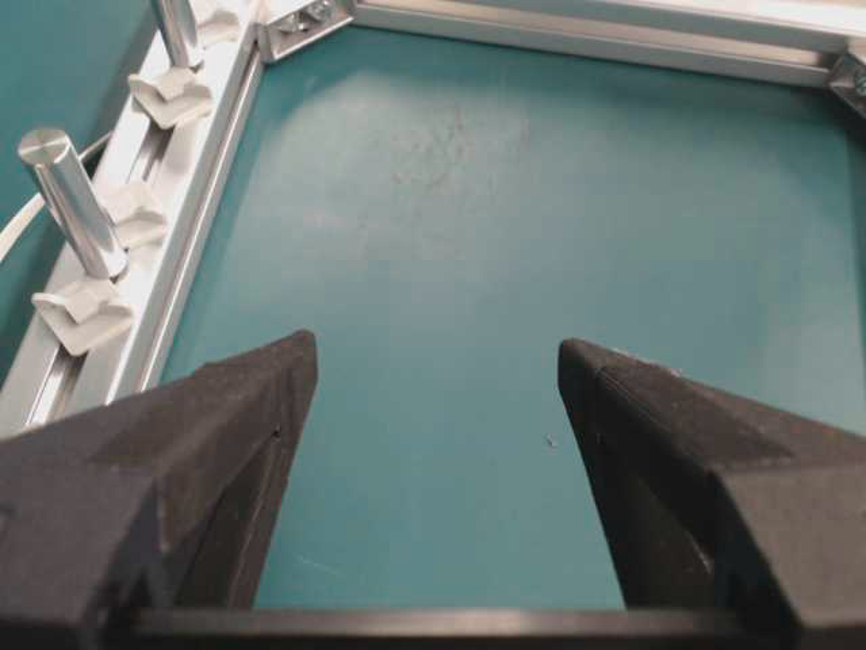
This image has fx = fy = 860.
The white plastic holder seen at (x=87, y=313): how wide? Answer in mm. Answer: 19 mm.
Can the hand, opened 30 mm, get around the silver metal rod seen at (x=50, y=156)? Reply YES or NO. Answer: YES.
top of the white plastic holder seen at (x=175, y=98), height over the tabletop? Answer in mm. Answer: 36 mm.
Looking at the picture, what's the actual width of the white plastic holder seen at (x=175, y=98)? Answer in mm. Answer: 22 mm.
